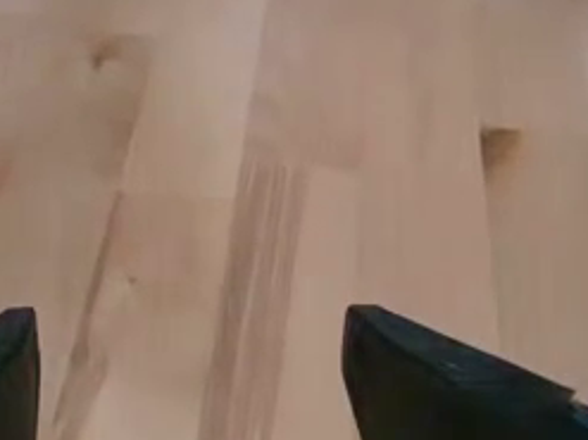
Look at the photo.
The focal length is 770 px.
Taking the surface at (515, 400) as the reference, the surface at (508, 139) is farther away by 0.258 m.
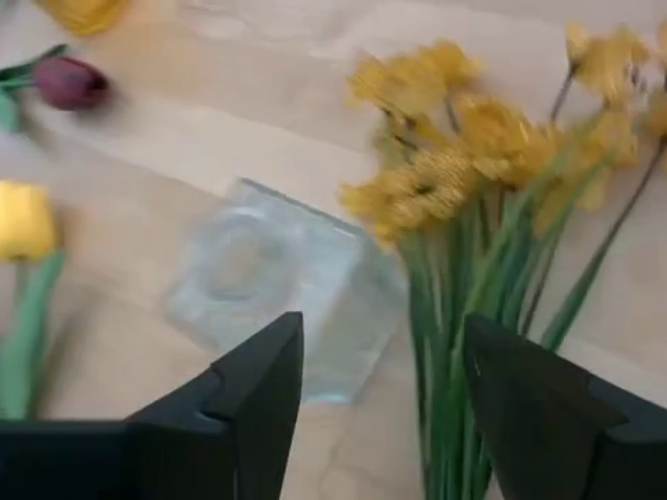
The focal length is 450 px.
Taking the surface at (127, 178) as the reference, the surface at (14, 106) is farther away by 0.045 m.
